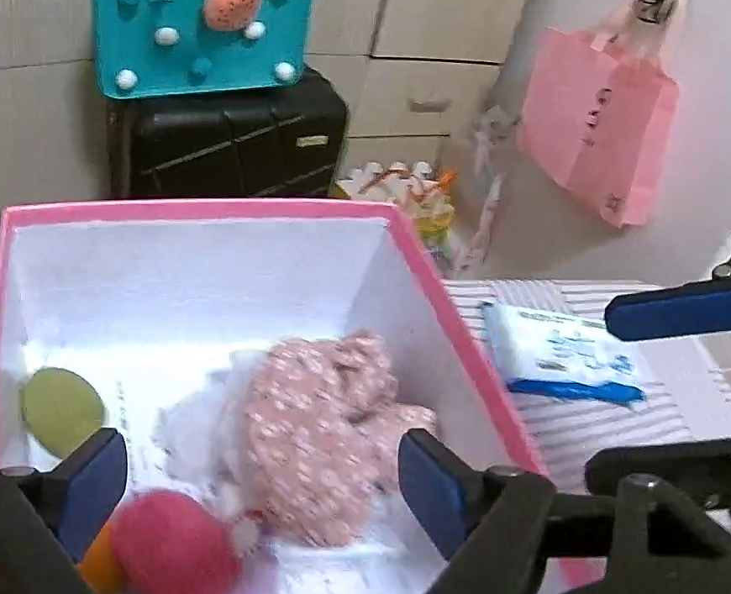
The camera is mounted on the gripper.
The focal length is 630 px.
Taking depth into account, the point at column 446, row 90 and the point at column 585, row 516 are 51 inches apart.
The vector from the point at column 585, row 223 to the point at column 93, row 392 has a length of 42 inches.
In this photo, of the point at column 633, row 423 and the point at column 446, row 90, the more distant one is the point at column 446, row 90.
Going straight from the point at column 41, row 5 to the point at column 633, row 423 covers 37 inches.
